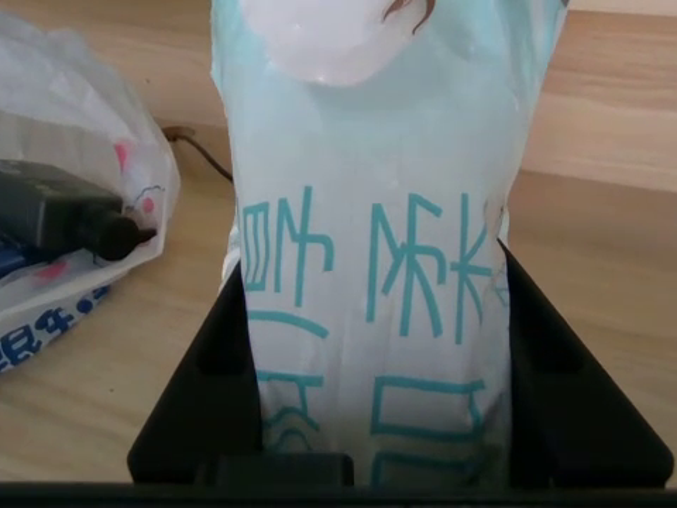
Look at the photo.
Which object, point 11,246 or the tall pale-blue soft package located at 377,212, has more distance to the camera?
point 11,246
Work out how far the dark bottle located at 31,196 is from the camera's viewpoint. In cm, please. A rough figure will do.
29 centimetres
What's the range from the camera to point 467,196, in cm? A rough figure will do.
8 centimetres
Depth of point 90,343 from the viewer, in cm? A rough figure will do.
26 centimetres
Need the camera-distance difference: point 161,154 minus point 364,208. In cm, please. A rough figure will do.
22 centimetres
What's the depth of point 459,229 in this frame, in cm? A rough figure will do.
8 centimetres
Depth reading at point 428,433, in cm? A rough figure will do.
8 centimetres
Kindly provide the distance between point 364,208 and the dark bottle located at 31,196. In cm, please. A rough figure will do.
29 centimetres
